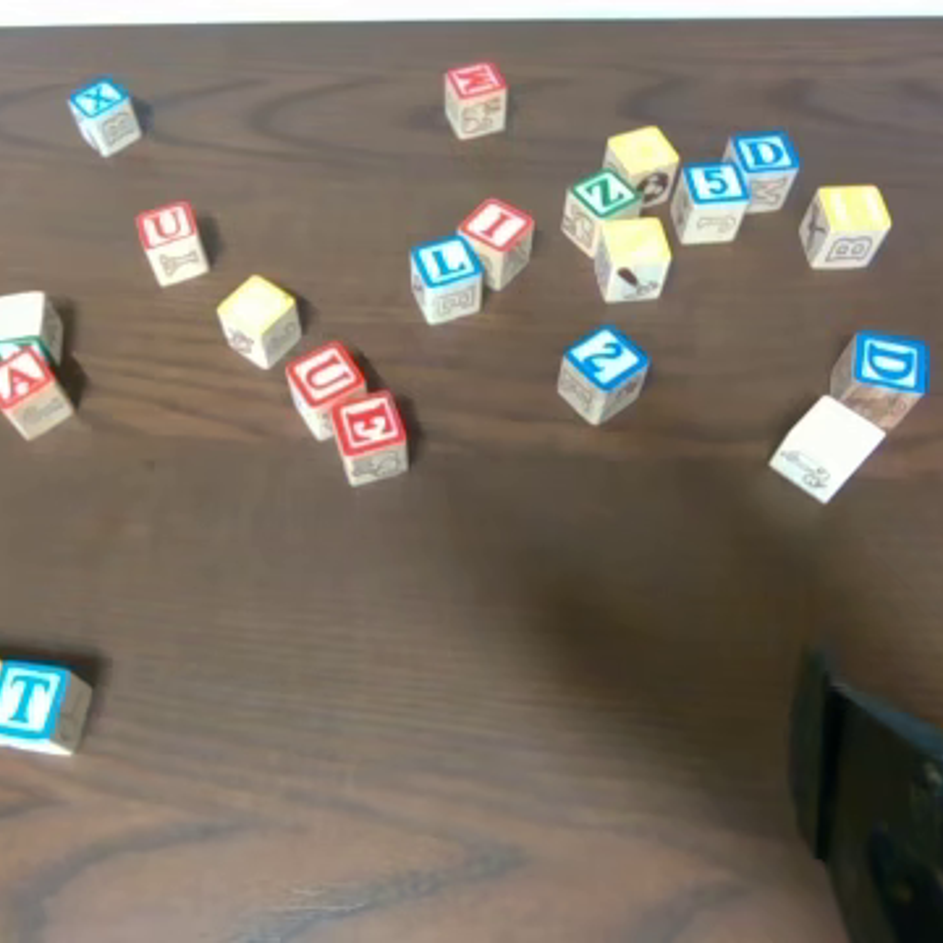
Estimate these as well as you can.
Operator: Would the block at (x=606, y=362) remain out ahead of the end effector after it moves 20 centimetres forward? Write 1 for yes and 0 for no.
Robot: 1
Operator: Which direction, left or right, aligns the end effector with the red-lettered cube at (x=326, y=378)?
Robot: left
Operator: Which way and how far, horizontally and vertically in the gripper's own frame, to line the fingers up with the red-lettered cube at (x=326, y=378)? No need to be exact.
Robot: 2 centimetres to the left; 6 centimetres down
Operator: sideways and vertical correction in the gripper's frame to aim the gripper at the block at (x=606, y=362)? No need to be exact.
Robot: 12 centimetres to the right; 5 centimetres down
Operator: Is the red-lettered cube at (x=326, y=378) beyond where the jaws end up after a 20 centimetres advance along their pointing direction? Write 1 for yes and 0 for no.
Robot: 1
